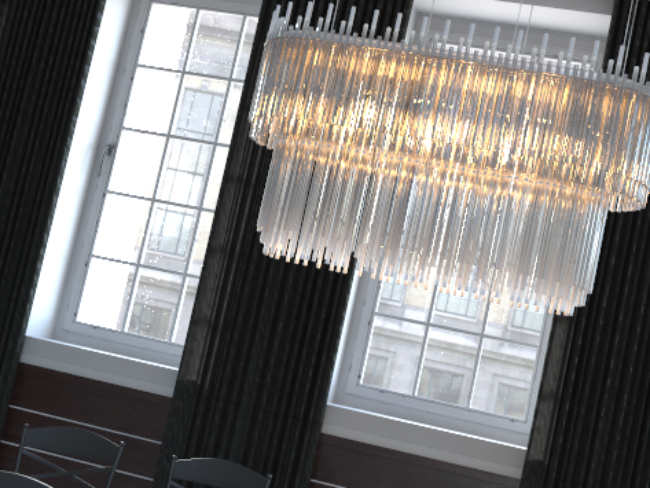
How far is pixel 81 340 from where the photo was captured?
6.28 meters

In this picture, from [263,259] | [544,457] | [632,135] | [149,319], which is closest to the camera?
[632,135]

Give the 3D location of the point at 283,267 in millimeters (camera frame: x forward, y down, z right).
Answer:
(5633, 108, -191)

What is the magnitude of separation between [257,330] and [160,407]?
2.03 feet

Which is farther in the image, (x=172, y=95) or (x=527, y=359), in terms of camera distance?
(x=172, y=95)

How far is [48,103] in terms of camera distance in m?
6.05

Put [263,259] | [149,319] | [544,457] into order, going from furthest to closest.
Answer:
[149,319] > [263,259] > [544,457]

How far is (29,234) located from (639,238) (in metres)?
2.89

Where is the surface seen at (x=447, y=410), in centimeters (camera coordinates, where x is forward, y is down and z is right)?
(575, 78, 58)

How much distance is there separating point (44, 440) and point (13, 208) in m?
1.71

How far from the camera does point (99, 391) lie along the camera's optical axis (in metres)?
5.85

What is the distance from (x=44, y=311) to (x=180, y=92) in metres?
1.32

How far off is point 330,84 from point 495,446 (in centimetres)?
230

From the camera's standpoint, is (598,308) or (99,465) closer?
(598,308)

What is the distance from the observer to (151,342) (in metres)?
6.17

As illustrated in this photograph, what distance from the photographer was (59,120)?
6024 millimetres

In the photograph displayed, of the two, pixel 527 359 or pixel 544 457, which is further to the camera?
pixel 527 359

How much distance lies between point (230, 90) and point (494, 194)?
2980 millimetres

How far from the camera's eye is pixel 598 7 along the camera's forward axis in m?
5.53

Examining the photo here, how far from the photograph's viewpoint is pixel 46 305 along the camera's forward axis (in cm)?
620

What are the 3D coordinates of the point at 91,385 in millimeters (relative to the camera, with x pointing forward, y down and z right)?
(5851, 678, -1120)

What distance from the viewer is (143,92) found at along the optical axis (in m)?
6.42

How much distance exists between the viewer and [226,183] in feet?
18.9
